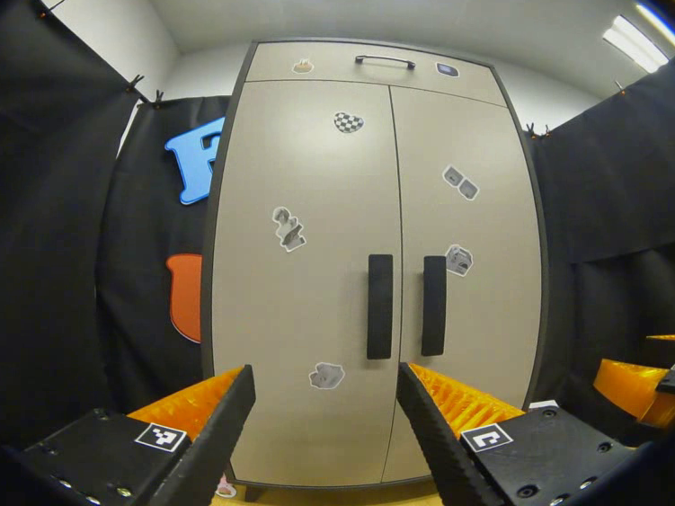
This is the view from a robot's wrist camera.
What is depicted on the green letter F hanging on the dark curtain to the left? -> The letter F on the dark curtain is blue rather than green, and no picture is visible on it.
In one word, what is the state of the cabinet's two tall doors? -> Shut
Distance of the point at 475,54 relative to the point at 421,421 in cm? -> ~244.1 cm
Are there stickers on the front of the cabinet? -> Yes, several stickers are affixed to the front of the cabinet.
